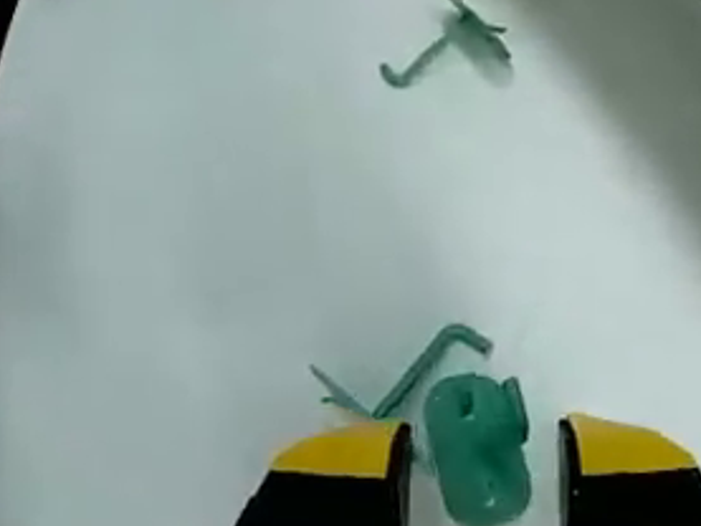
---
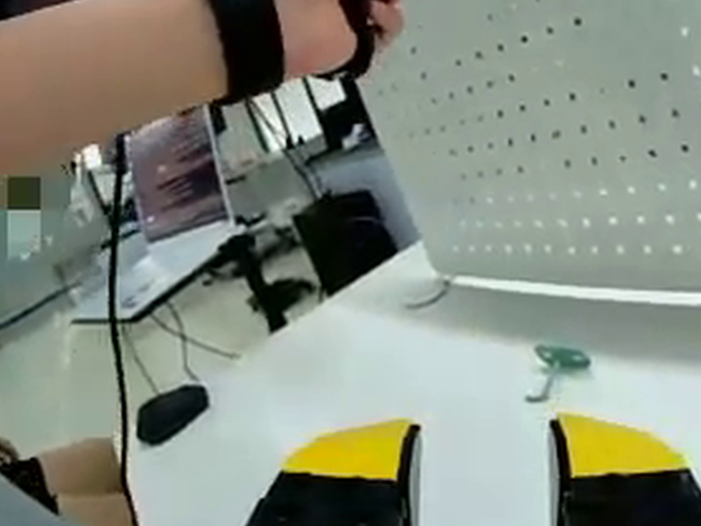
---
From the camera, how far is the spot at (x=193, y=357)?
122.5 inches

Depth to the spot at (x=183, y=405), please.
22.4 inches

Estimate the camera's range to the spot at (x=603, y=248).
15.8 inches

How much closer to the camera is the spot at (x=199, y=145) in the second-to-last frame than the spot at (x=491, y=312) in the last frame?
10.8 inches

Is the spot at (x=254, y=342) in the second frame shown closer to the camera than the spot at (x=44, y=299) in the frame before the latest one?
no

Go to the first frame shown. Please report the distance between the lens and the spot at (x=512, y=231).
6.4 inches

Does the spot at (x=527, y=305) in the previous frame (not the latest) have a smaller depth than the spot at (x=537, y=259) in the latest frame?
yes

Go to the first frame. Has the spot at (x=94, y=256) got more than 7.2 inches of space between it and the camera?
yes

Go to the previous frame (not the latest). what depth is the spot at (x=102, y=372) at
8.2 inches

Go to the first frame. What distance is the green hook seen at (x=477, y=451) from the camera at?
5.5 inches

